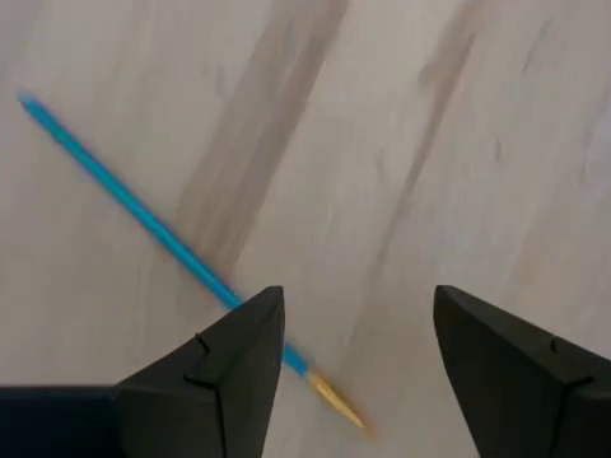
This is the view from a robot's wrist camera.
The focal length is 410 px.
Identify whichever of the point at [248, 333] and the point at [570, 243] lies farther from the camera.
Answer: The point at [570, 243].
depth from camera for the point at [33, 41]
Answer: 14.3 cm.
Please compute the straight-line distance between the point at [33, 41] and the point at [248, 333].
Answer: 13.6 cm.
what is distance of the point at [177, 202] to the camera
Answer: 14.3 cm.
